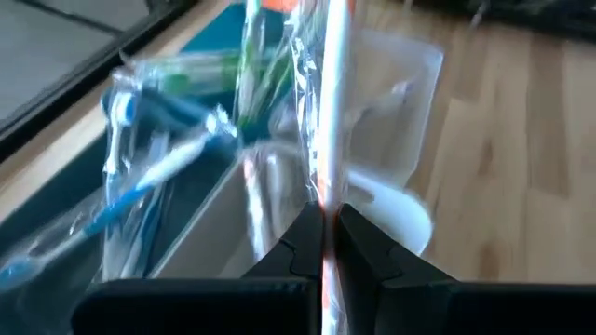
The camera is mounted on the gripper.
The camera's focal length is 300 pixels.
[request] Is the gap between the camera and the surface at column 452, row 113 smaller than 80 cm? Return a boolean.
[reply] true
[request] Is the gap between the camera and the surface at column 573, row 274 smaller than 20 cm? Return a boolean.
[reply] false
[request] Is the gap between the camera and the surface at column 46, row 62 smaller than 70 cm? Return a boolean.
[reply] false
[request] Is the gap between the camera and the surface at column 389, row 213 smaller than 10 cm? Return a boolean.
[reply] false
